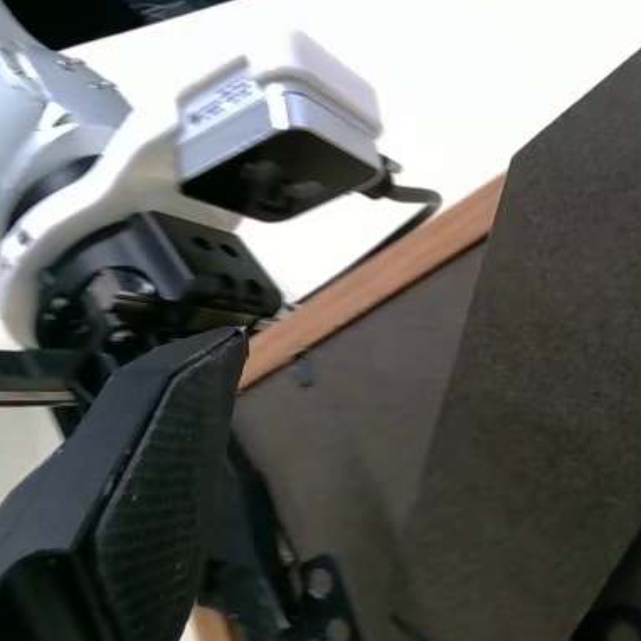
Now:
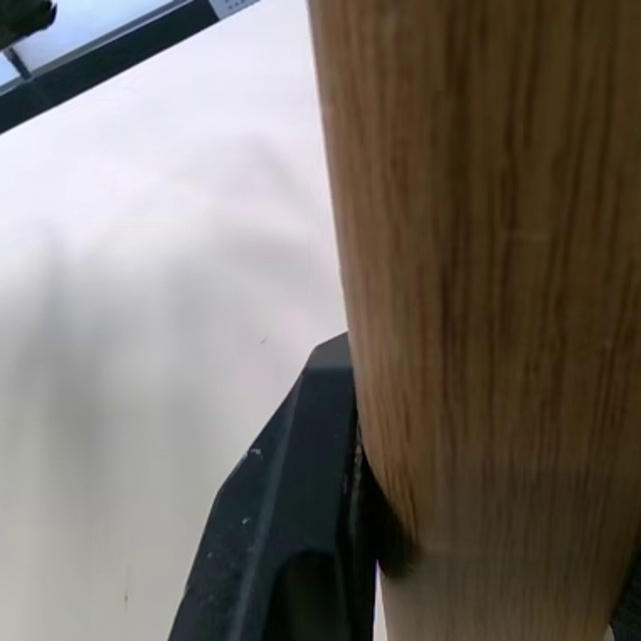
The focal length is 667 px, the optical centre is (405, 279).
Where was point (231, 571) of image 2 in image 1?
on the gripper
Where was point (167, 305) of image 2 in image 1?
hidden
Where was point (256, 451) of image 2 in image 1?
on the gripper
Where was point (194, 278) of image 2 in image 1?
hidden
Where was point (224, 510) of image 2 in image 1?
on the gripper
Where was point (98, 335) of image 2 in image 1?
hidden
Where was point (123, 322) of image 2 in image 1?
hidden
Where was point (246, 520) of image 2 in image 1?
on the gripper
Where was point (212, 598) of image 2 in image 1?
on the gripper
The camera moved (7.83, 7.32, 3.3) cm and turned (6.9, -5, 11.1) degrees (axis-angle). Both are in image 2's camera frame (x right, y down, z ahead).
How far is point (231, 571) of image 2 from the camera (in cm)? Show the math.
In image 1: it moves with the camera, so can't triangulate
Depth: about 5.6 cm
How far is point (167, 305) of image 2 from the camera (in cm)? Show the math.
In image 1: hidden, so can't triangulate
Depth: about 27.2 cm
